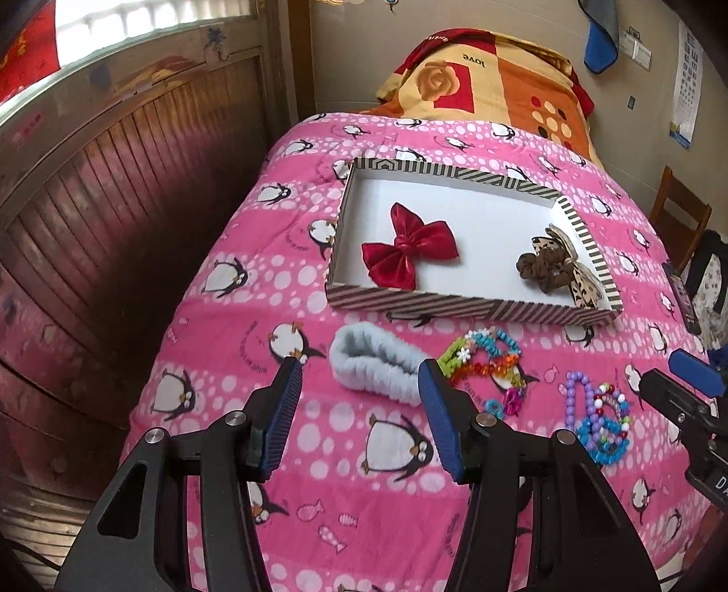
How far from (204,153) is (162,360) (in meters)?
0.368

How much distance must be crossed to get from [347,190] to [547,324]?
0.878 feet

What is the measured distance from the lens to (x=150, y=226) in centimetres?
31.3

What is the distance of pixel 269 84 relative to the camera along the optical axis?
0.516 metres

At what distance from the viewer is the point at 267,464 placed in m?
0.065

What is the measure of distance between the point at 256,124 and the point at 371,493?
27.45 inches

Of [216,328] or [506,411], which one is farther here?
[216,328]

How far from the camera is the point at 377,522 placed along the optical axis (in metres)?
0.153

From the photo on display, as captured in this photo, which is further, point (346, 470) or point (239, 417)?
point (346, 470)

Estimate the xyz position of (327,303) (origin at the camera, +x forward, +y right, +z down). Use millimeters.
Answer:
(262, -34, 7)

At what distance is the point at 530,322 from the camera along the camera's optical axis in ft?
0.830

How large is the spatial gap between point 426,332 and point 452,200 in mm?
210

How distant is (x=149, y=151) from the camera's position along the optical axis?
268mm

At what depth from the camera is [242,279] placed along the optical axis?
10.69 inches

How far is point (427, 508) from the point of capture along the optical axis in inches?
6.25

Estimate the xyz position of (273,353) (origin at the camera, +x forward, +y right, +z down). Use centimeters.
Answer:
(22.9, -7.6, 4.8)
